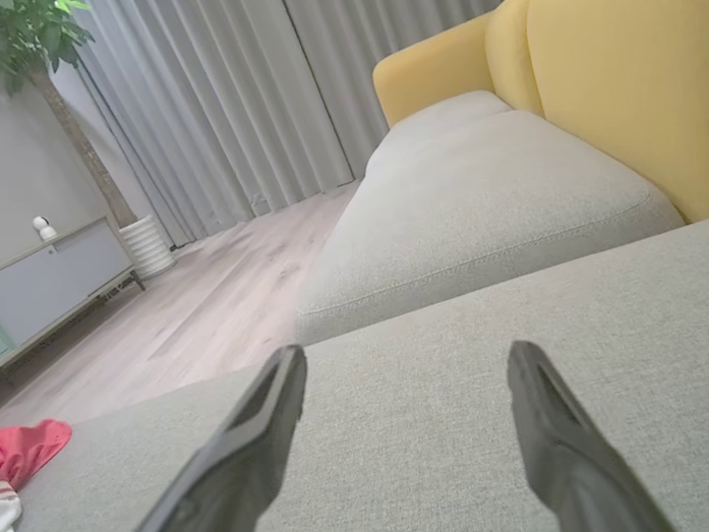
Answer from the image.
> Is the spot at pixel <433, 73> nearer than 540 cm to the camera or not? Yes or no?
Yes.
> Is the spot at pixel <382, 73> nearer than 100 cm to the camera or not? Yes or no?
No.
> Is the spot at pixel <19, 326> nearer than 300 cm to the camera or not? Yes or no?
Yes.
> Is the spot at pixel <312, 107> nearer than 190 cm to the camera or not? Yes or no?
No.
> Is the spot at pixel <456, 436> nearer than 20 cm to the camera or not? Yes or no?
No.
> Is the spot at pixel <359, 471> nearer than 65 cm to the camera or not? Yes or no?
Yes.
